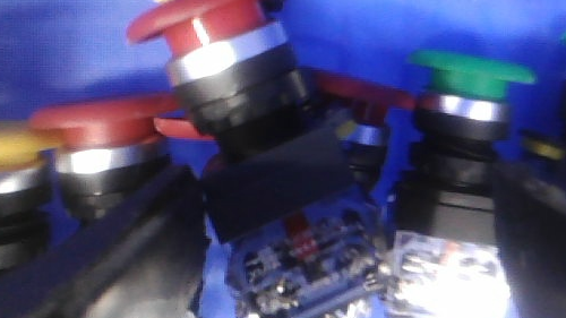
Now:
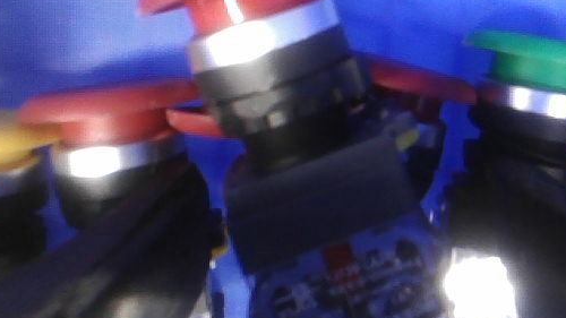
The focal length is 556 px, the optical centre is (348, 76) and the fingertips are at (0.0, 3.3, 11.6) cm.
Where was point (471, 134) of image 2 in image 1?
[415, 137]
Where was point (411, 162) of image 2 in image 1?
[354, 153]
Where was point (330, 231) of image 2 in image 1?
[287, 204]
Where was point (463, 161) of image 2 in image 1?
[409, 160]
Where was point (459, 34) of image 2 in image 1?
[405, 54]
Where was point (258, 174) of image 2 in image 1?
[228, 164]
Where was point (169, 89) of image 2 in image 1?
[155, 102]
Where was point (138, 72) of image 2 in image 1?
[128, 88]
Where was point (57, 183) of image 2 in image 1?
[60, 181]
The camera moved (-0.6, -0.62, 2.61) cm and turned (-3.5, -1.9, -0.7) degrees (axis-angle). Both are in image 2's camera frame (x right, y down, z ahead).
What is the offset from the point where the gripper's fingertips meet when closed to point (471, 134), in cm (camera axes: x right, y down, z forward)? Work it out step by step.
In image 1: (415, 137)
Lens distortion: small
Corrected for the turn = (415, 137) rotated by (3.5, 1.9, 0.7) degrees = (433, 104)
Parallax in x = 433 − 471 = -38 px
Pixels from centre = 433 − 348 = 85 px
Depth = (focal length × move right − pixels from centre × move ahead) ÷ parallax = (556 × (-0.6) − 85 × 2.61) ÷ (-38) = (-333.6 − 221.85) ÷ (-38) = -555.45 ÷ (-38) = 14.6 cm
Right of the camera = (x − centre x) × depth ÷ focal length = (471 − 348) × 14.6 ÷ 556 = 3.2 cm
Down from the camera = (y − centre y) × depth ÷ focal length = (134 − 76) × 14.6 ÷ 556 = 1.5 cm
Offset = (right, down, depth) − fingertips = (3.2, 1.5, 14.6) − (0.0, 3.3, 11.6) = (3.2, -1.8, 3.0) cm
Would the fingertips close on that exact spot? no
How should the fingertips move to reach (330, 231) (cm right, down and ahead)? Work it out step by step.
In image 1: (287, 204)
Lens distortion: small
Corrected for the turn = (287, 204) rotated by (3.5, 1.9, 0.7) degrees = (305, 168)
Parallax in y = 168 − 231 = -63 px
Pixels from centre = 168 − 76 = 92 px
Depth = (focal length × move down − pixels from centre × move ahead) ÷ parallax = (556 × (-0.62) − 92 × 2.61) ÷ (-63) = (-344.72 − 240.12) ÷ (-63) = -584.84 ÷ (-63) = 9.3 cm
Right of the camera = (x − centre x) × depth ÷ focal length = (330 − 348) × 9.3 ÷ 556 = -0.3 cm
Down from the camera = (y − centre y) × depth ÷ focal length = (231 − 76) × 9.3 ÷ 556 = 2.6 cm
Offset = (right, down, depth) − fingertips = (-0.3, 2.6, 9.3) − (0.0, 3.3, 11.6) = (-0.3, -0.7, -2.3) cm
Would the fingertips close on that exact spot? maybe
